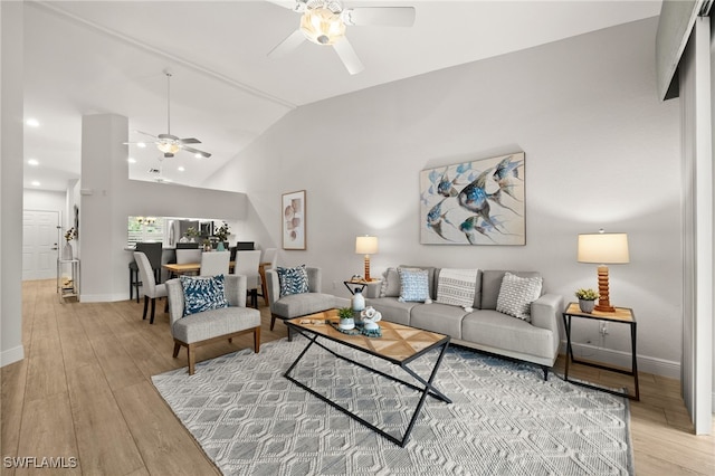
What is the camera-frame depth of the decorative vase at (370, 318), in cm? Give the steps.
Edge pixels: (370, 306), (370, 331)
Real size parallel to the image plane ≈ 20.5 cm
Size in the image = 331 - 306 = 25 px
Focal length ≈ 290 px
Depth = focal length * real size / size in the image = 290 * 20.5 / 25 = 237.8 cm
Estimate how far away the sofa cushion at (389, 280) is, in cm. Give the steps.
Edge pixels: (389, 267), (389, 297)
Real size parallel to the image plane ≈ 38.7 cm
Size in the image = 297 - 267 = 30 px
Depth = focal length * real size / size in the image = 290 * 38.7 / 30 = 374.1 cm
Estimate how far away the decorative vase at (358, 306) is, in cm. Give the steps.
Edge pixels: (358, 287), (358, 322)
Real size parallel to the image plane ≈ 30.2 cm
Size in the image = 322 - 287 = 35 px
Depth = focal length * real size / size in the image = 290 * 30.2 / 35 = 250.2 cm
